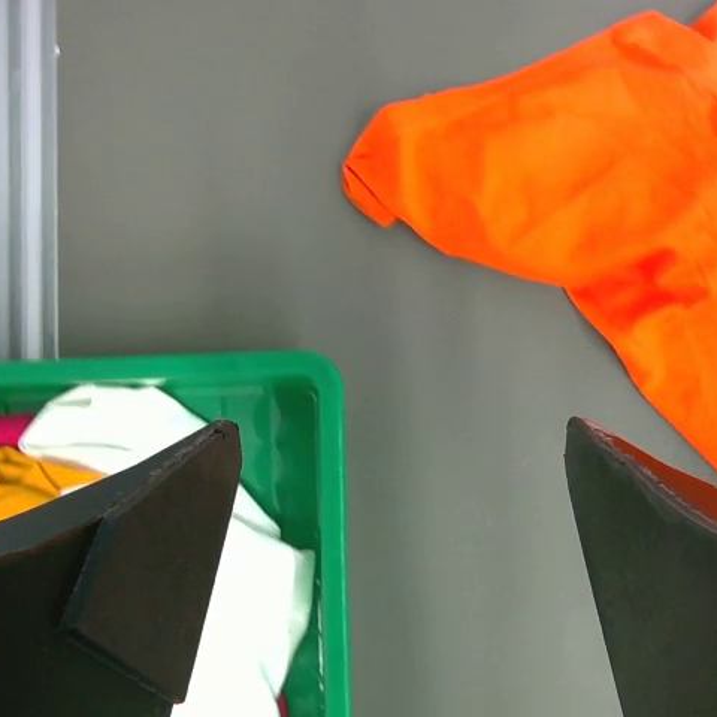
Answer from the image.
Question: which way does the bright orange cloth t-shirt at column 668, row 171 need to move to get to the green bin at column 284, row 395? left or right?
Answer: left

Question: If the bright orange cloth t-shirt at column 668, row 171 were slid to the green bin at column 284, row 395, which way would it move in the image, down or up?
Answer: down

